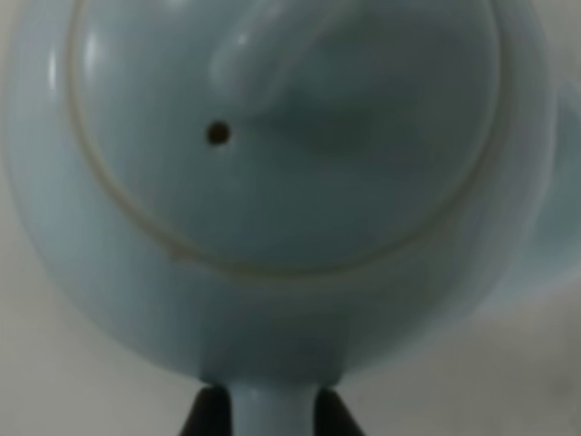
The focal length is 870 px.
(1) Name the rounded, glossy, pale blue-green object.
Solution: A teapot
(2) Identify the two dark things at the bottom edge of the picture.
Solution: The gripper's fingertips
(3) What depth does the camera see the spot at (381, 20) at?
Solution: 186 mm
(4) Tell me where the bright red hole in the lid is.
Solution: The hole is dark, not red; it's near the knob.
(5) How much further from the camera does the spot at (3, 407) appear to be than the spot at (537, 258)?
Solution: 144 mm
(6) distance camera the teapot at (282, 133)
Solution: 186 mm
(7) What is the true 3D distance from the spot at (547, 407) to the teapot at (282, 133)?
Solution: 120 mm
